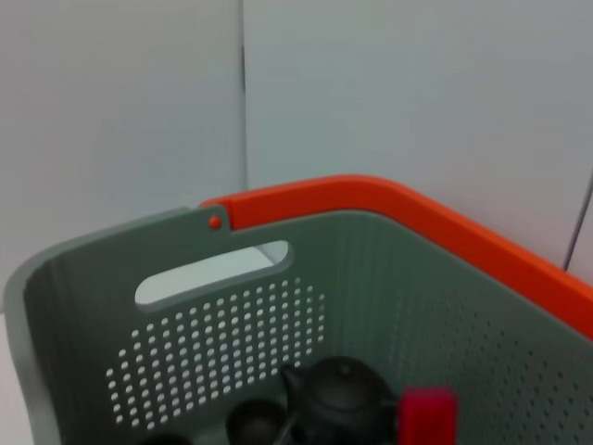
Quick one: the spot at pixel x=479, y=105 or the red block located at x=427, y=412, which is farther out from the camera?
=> the spot at pixel x=479, y=105
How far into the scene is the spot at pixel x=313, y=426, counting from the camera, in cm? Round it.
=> 41 cm
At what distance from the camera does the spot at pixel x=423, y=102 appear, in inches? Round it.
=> 16 in
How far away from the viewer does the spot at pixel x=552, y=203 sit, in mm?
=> 336 mm
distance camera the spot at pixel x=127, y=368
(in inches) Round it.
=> 15 in
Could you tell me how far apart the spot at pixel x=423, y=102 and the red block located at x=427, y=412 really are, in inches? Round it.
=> 10 in
